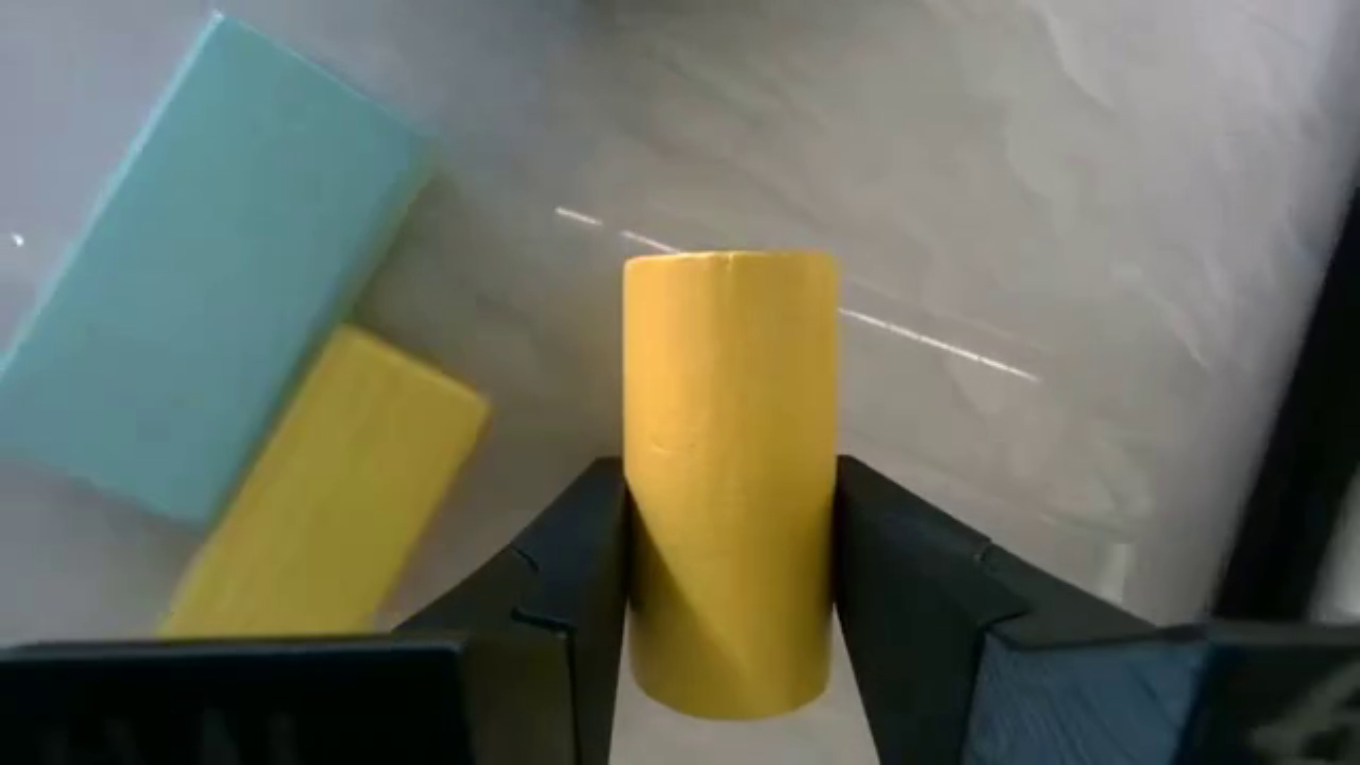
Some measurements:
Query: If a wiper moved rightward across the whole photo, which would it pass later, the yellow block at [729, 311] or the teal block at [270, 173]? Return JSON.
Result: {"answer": "the yellow block"}
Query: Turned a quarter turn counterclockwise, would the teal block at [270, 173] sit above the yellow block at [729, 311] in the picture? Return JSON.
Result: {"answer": "no"}
